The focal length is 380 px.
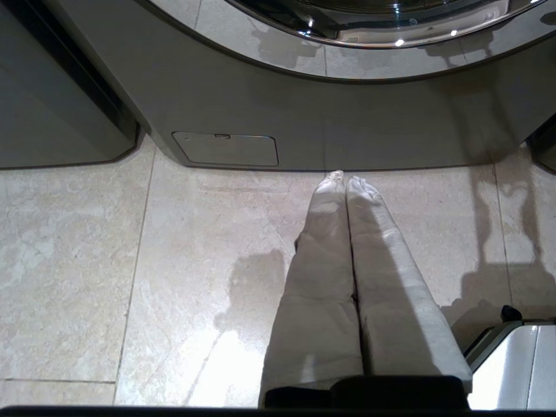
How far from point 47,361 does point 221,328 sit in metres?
0.294

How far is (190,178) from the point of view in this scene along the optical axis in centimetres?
74.0

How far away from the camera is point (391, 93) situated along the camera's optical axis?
1.546 ft

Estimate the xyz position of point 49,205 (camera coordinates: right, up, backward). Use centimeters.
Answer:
(-42.4, 0.6, -74.1)

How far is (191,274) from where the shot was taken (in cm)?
68.6

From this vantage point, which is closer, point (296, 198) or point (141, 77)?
point (141, 77)

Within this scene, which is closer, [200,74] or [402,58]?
[402,58]

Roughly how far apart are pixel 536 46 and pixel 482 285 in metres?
0.409

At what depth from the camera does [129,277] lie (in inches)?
27.25

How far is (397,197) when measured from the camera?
70.1 cm

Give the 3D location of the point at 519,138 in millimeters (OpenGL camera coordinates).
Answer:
(404, 117, -602)

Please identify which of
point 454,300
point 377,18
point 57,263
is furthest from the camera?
point 57,263

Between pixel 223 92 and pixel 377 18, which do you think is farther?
pixel 223 92

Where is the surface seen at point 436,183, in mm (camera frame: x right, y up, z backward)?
(305, 48, -704)

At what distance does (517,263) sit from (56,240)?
0.837 meters

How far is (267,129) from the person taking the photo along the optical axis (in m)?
0.570

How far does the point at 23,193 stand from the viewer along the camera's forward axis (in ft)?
2.467

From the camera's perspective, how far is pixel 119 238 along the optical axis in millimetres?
714

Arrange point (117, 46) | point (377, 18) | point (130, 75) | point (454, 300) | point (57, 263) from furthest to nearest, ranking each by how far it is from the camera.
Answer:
1. point (57, 263)
2. point (454, 300)
3. point (130, 75)
4. point (117, 46)
5. point (377, 18)

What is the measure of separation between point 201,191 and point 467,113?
18.68 inches

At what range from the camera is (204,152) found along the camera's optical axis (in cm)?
65.9

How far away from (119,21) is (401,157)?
0.468 m

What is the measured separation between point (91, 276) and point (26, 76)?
34.6cm
